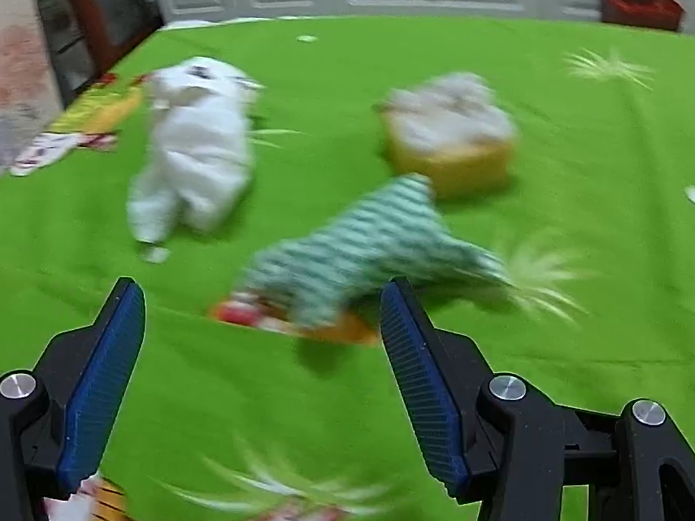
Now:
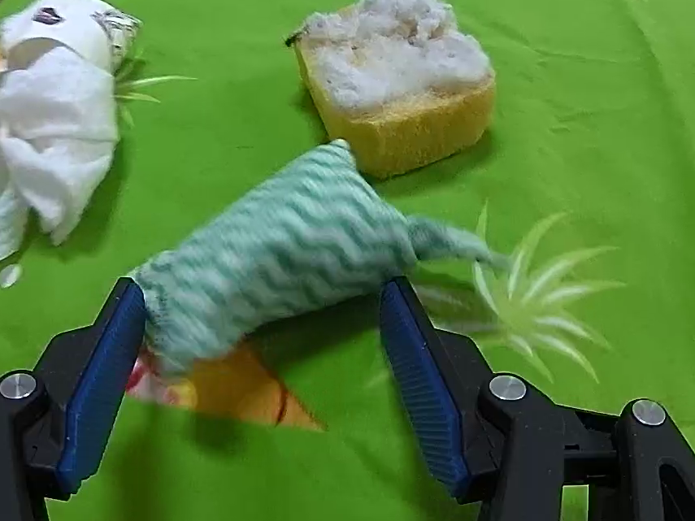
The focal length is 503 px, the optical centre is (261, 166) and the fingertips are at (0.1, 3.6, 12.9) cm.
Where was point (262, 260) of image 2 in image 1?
[360, 249]
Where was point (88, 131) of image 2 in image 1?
[234, 156]
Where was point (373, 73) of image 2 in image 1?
[434, 130]
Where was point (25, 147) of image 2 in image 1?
[189, 160]
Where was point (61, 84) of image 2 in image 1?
[218, 120]
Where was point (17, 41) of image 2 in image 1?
[179, 86]
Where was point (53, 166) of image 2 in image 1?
[211, 175]
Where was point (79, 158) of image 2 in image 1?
[228, 173]
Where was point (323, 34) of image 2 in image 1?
[399, 103]
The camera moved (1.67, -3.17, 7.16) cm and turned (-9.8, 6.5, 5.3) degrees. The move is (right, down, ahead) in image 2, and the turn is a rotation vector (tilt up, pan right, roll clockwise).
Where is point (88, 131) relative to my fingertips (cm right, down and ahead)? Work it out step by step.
Same point in image 1: (234, 156)
Lens distortion: too large to triangulate
Estimated depth ~ 16.5 cm
Right of the camera ~ -5.9 cm
Down from the camera ~ -1.2 cm
Offset = (right, down, depth) - fingertips = (-5.9, -1.2, 16.5) - (0.1, 3.6, 12.9) = (-6.0, -4.8, 3.6) cm
Between the fingers? no
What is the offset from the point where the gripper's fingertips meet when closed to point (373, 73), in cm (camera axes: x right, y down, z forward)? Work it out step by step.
Same point in image 1: (434, 130)
Lens distortion: small
Corrected for the turn = (434, 130) rotated by (9.8, -6.5, -5.3) degrees = (368, 31)
Disparity in y = 31 - 73 = -42 px
Pixels from centre = 31 - 166 = -135 px
Depth = (focal length * move down - pixels from centre * move ahead) / disparity = (503 * (-3.17) - (-135) * 7.16) / (-42) = (-1594.51 - (-966.6)) / (-42) = -627.91 / (-42) = 15.0 cm
Right of the camera = (x - centre x) * depth / focal length = (373 - 261) * 15.0 / 503 = 3.3 cm
Down from the camera = (y - centre y) * depth / focal length = (73 - 166) * 15.0 / 503 = -2.8 cm
Offset = (right, down, depth) - fingertips = (3.3, -2.8, 15.0) - (0.1, 3.6, 12.9) = (3.2, -6.4, 2.1) cm
Between the fingers? no
